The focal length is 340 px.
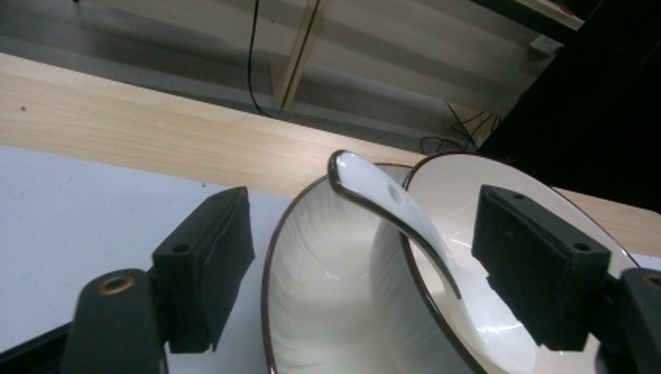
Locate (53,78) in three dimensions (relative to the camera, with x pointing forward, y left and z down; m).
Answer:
(0.218, 0.180, -0.071)

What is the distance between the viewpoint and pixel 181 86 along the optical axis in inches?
50.98

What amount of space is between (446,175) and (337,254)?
0.212 feet

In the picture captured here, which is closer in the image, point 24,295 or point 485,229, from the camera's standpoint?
point 485,229

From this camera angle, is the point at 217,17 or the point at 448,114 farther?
the point at 448,114

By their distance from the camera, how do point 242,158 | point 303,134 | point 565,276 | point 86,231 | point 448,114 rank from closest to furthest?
point 565,276 → point 86,231 → point 242,158 → point 303,134 → point 448,114

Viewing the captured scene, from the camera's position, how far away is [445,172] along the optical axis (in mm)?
149

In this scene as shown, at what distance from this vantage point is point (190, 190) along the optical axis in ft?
0.564

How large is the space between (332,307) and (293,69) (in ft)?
4.276

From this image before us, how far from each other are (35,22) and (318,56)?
1.037m

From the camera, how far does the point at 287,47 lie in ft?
4.205

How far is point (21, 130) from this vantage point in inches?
7.30

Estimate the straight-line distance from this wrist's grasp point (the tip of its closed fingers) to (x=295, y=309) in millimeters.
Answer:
54

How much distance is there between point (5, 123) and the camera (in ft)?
0.604

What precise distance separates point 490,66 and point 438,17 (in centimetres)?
37.7

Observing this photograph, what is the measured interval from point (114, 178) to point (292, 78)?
1.278 metres

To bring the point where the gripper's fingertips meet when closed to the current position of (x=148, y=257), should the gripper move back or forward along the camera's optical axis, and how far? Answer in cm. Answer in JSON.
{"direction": "forward", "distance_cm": 2.8}

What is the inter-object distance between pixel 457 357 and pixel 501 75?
5.714 ft

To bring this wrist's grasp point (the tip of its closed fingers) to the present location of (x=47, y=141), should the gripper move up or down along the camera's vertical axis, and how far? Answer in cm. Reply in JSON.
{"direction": "up", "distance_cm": 3.3}

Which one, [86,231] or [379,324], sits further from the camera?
[86,231]

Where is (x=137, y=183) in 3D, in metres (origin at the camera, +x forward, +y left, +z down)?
(0.163, 0.094, -0.002)

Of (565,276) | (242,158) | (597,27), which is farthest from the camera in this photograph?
(597,27)

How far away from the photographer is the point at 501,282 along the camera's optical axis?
8.4cm

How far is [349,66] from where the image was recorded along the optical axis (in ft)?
4.585

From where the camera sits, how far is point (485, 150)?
131.5cm

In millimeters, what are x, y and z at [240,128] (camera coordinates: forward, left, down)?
(256, 68, -44)

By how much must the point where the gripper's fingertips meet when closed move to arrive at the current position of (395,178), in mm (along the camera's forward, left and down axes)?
(89, -29, -13)
